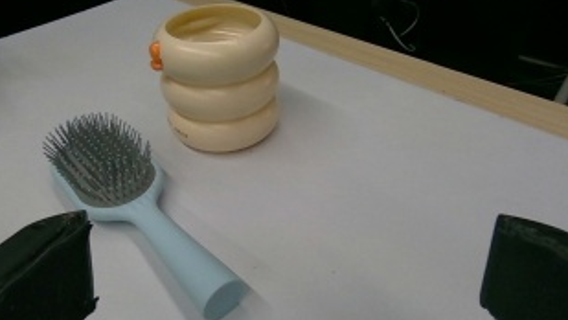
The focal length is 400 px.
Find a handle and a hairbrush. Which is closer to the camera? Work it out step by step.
Handle: pixel (215, 289), depth ≈ 22.2 cm
Hairbrush: pixel (107, 171), depth ≈ 30.7 cm
Comparison: 22.2 < 30.7
Closer to the camera: handle
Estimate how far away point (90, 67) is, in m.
0.49
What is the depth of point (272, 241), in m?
0.28
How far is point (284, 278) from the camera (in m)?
0.26
